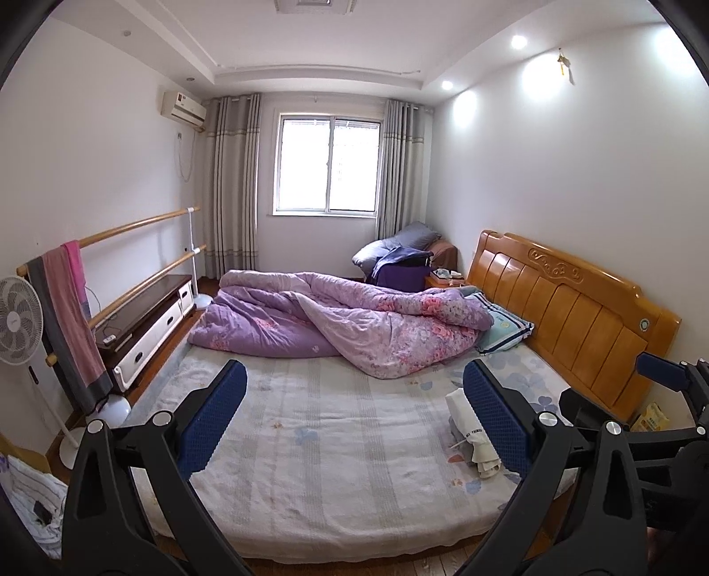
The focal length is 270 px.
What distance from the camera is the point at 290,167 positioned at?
3349 mm

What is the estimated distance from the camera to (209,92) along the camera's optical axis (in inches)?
96.64

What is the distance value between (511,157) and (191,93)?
368.3 centimetres

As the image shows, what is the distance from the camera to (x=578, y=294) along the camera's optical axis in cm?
113.9

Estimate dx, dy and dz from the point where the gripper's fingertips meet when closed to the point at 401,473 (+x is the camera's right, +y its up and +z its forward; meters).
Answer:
(0.155, -0.575, 0.592)

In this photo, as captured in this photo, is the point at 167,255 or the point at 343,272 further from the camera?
the point at 343,272

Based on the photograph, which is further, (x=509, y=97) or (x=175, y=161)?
(x=175, y=161)

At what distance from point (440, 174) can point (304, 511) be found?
11.633 feet

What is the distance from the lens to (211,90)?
2.40 m

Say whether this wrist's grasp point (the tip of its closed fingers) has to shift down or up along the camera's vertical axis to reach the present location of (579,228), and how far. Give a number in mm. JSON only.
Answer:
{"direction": "up", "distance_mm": 379}

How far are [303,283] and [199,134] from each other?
2.78 m

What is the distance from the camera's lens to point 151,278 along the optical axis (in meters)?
1.78

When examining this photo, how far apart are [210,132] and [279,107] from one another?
0.98 m

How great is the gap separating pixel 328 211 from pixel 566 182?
292.2cm

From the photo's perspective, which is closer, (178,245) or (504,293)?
(504,293)

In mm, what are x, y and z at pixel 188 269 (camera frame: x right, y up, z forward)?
(-1898, 190, 2692)

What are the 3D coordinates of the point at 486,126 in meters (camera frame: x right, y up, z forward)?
(1.268, 1.530, 2.039)

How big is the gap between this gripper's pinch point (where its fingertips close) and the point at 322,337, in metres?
1.27

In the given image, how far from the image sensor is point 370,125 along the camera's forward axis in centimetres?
329.3

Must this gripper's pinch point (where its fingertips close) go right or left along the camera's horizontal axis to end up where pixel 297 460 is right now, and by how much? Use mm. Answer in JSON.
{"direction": "left", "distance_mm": 185}

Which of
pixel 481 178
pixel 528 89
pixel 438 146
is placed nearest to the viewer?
pixel 528 89

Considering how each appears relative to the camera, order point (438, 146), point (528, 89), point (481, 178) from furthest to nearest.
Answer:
point (438, 146), point (481, 178), point (528, 89)

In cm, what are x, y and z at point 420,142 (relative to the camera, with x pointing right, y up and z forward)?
(91.7, 199.5, 330.7)

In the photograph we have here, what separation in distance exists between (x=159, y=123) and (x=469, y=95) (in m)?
3.33

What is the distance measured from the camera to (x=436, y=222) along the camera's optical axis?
334.4 centimetres

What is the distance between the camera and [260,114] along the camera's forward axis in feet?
9.47

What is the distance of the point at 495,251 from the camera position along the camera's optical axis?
6.562 feet
